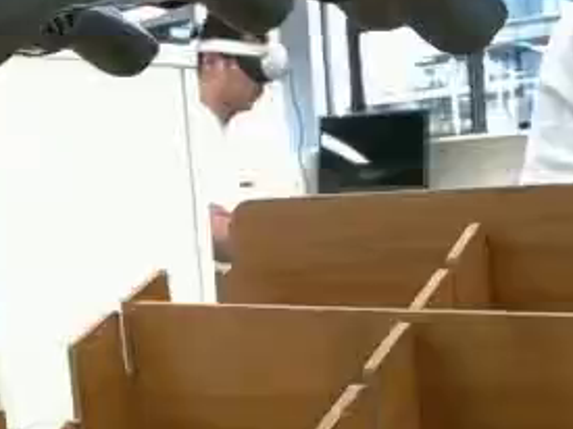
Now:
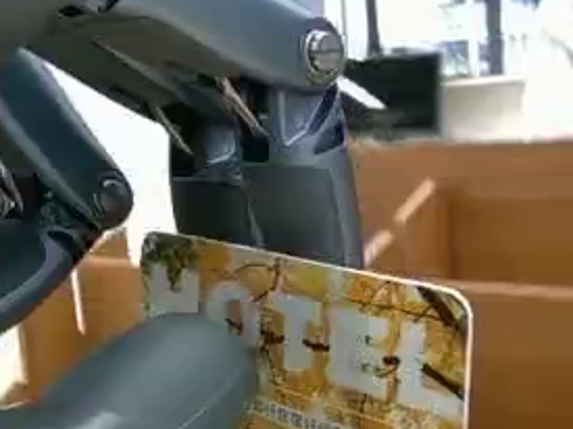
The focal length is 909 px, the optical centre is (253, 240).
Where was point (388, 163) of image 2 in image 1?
[427, 206]
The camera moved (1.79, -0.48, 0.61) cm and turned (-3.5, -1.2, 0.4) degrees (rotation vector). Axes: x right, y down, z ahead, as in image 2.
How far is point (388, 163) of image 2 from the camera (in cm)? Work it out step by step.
Same point in image 1: (427, 206)
Lens distortion: small
With the camera's turn undone = (427, 206) rotated by (3.5, 1.2, -0.4) degrees = (447, 149)
Shift in x = 447 - 388 = 59 px
Pixels from centre = 447 - 253 = 194 px
Depth = (focal length × move right - pixels from centre × move ahead) / shift = (909 × 1.79 - 194 × 0.61) / 59 = (1627.11 - 118.34) / 59 = 1508.77 / 59 = 25.6 cm
